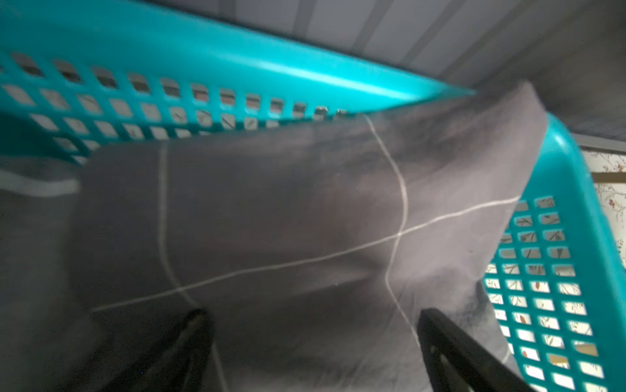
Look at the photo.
Say whether I should move up or down, in my camera's view, to point at the basket at (237, 55).
up
L/R offset to the basket at (237, 55) from the tips, in cm?
3 cm to the left
How far forward must the end effector still travel before its fingertips draw even with the basket at (237, 55), in cm?
3 cm
